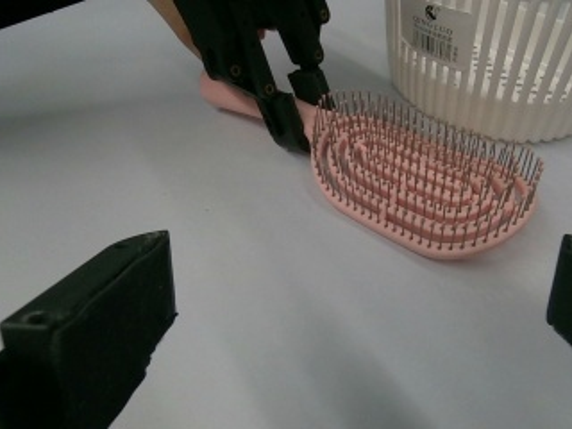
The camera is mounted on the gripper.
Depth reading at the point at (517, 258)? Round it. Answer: 17 centimeters
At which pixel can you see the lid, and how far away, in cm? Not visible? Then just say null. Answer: null
